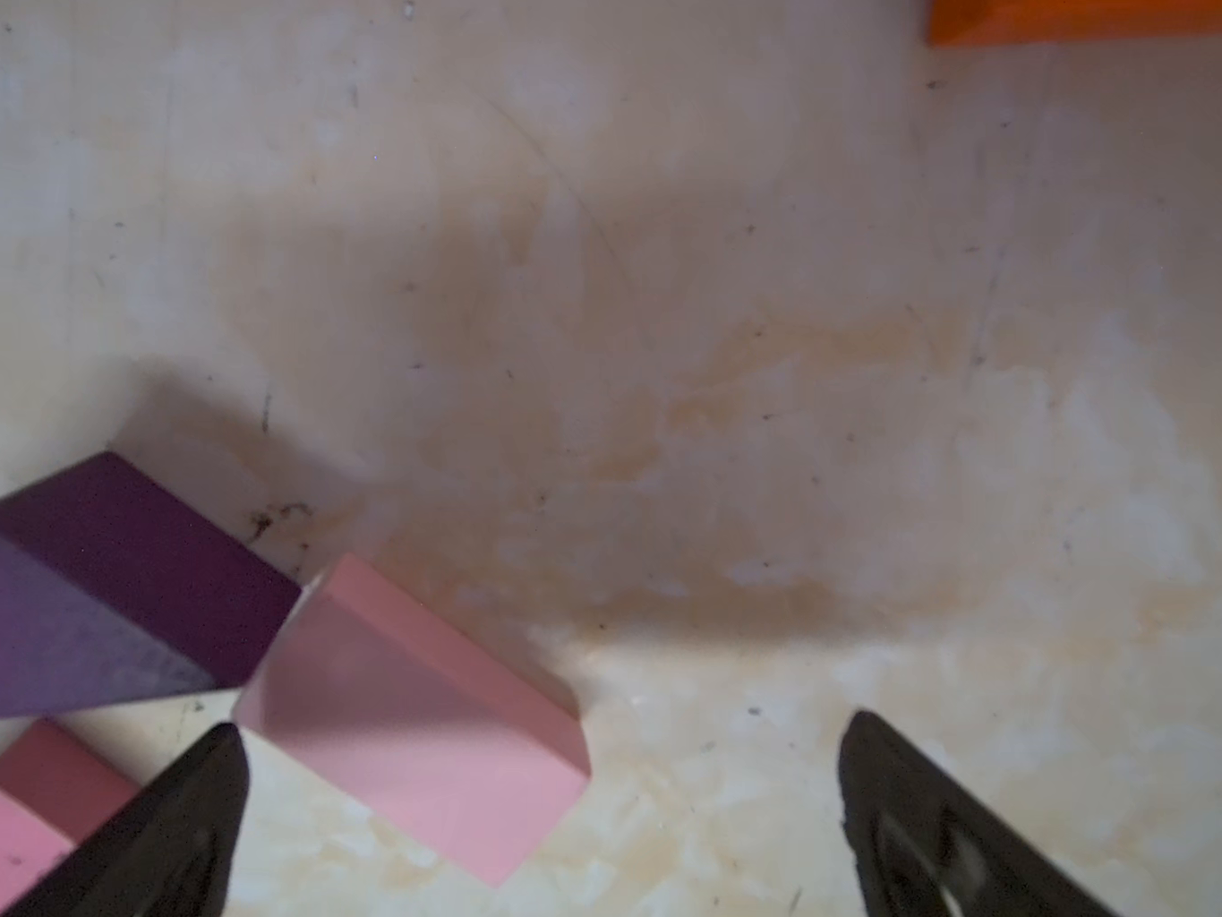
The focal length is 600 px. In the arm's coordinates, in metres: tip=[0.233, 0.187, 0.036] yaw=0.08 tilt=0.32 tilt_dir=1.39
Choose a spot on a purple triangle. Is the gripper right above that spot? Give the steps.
Purple triangle: at (89, 599)
Going straight down, the gripper lands at: (522, 706)
Error right in the image ≈ -0.063 m
Error up in the image ≈ 0.028 m
Image right, in the arm's axes = (cos(yaw), sin(yaw)) = (cos(0.08), sin(0.08)) = (0.997, 0.080)
Image up, in the arm's axes = (-sin(yaw), cos(yaw)) = (-0.080, 0.997)
Move = error right × image right + error up × image up = -0.063 × (0.997, 0.080) + 0.028 × (-0.080, 0.997) = (-0.065, 0.023) m
New position = tip + move = (0.233, 0.187) + (-0.065, 0.023) = (0.168, 0.210) m
Length of the move = √((-0.065)² + 0.023²) = 0.069 m
Lined up (within 0.02 m)? 0.069 ≥ 0.02, so no
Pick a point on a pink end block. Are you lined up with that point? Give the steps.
Pink end block: at (375, 692)
Going straight down, the gripper lands at: (522, 706)
Error right in the image ≈ -0.026 m
Error up in the image ≈ 0.006 m
Image right, in the arm's axes = (cos(yaw), sin(yaw)) = (cos(0.08), sin(0.08)) = (0.997, 0.080)
Image up, in the arm's axes = (-sin(yaw), cos(yaw)) = (-0.080, 0.997)
Move = error right × image right + error up × image up = -0.026 × (0.997, 0.080) + 0.006 × (-0.080, 0.997) = (-0.026, 0.004) m
New position = tip + move = (0.233, 0.187) + (-0.026, 0.004) = (0.207, 0.191) m
Length of the move = √((-0.026)² + 0.004²) = 0.026 m
Lined up (within 0.02 m)? 0.026 ≥ 0.02, so no
